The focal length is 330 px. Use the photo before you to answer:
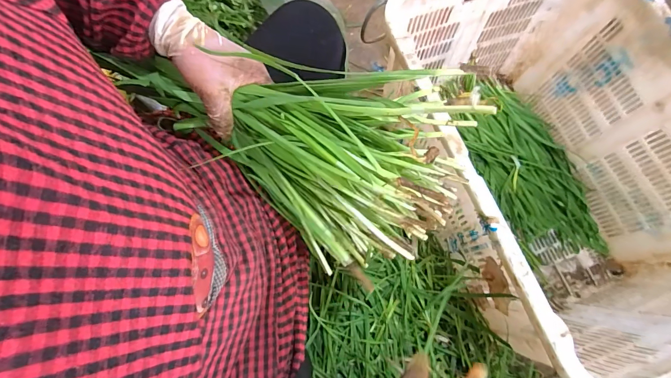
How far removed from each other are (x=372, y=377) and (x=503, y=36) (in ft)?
2.57

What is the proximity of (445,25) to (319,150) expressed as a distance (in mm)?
539

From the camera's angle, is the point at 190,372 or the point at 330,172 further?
the point at 330,172

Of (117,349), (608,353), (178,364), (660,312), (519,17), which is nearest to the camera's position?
(117,349)

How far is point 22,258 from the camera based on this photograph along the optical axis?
134mm

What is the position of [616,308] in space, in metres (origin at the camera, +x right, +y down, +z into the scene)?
(0.531, 0.226, 0.631)

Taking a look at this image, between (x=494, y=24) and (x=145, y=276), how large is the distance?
0.82 metres

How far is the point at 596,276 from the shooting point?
0.77 meters

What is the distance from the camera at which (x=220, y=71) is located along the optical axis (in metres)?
0.32

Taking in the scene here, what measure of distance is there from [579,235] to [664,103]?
32.3 centimetres

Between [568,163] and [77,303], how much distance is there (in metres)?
0.96

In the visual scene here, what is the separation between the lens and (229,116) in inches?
13.47

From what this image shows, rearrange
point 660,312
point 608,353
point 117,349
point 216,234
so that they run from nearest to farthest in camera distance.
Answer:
point 117,349 → point 216,234 → point 608,353 → point 660,312

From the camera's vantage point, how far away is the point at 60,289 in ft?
0.48

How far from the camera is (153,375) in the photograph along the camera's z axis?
0.18m

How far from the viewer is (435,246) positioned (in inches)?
28.80

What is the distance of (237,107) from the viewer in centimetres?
33.6

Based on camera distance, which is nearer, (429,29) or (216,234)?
(216,234)

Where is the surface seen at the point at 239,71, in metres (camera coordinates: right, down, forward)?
(-0.096, -0.118, 0.334)

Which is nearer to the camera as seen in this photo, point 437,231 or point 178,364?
point 178,364

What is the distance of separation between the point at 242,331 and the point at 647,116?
2.603 ft

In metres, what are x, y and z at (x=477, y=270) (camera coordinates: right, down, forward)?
(0.241, 0.138, 0.567)

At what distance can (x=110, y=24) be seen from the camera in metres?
0.31
